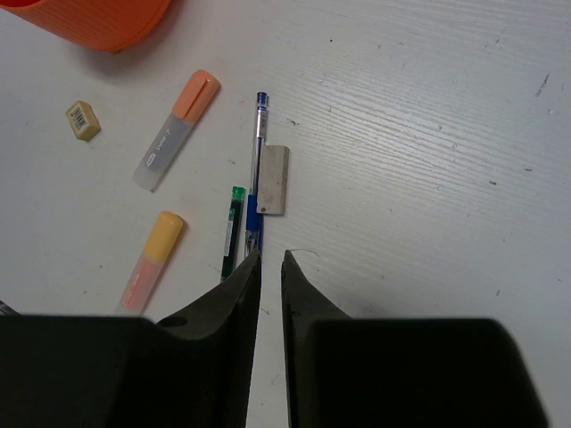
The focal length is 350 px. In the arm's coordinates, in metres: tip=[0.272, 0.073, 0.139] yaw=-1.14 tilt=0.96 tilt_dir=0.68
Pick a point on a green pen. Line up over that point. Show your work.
Green pen: at (233, 229)
Where the gripper would land: (333, 245)
Gap right in the picture ≈ -0.084 m
Gap up in the picture ≈ 0.012 m
Picture right, in the arm's axes = (cos(yaw), sin(yaw)) = (cos(-1.14), sin(-1.14)) = (0.418, -0.909)
Picture up, in the arm's axes = (-sin(yaw), cos(yaw)) = (0.909, 0.418)
Move = gap right × picture right + gap up × picture up = -0.084 × (0.418, -0.909) + 0.012 × (0.909, 0.418) = (-0.024, 0.081) m
Goal = tip + move = (0.272, 0.073) + (-0.024, 0.081) = (0.248, 0.154) m
Length of the move = √((-0.024)² + 0.081²) = 0.084 m
Lined up before the move (within 0.02 m)? 0.084 ≥ 0.02, so no
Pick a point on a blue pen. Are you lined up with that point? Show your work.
Blue pen: at (254, 223)
Where the gripper would land: (333, 245)
Gap right in the picture ≈ -0.064 m
Gap up in the picture ≈ 0.017 m
Picture right, in the arm's axes = (cos(yaw), sin(yaw)) = (cos(-1.14), sin(-1.14)) = (0.418, -0.909)
Picture up, in the arm's axes = (-sin(yaw), cos(yaw)) = (0.909, 0.418)
Move = gap right × picture right + gap up × picture up = -0.064 × (0.418, -0.909) + 0.017 × (0.909, 0.418) = (-0.011, 0.065) m
Goal = tip + move = (0.272, 0.073) + (-0.011, 0.065) = (0.261, 0.138) m
Length of the move = √((-0.011)² + 0.065²) = 0.066 m
Lined up (within 0.02 m)? 0.066 ≥ 0.02, so no
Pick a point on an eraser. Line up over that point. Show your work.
Eraser: at (84, 122)
Where the gripper would land: (333, 245)
Gap right in the picture ≈ -0.245 m
Gap up in the picture ≈ 0.116 m
Picture right, in the arm's axes = (cos(yaw), sin(yaw)) = (cos(-1.14), sin(-1.14)) = (0.418, -0.909)
Picture up, in the arm's axes = (-sin(yaw), cos(yaw)) = (0.909, 0.418)
Move = gap right × picture right + gap up × picture up = -0.245 × (0.418, -0.909) + 0.116 × (0.909, 0.418) = (0.003, 0.271) m
Goal = tip + move = (0.272, 0.073) + (0.003, 0.271) = (0.275, 0.344) m
Length of the move = √(0.003² + 0.271²) = 0.271 m
Lined up before the move (within 0.02 m)? 0.271 ≥ 0.02, so no
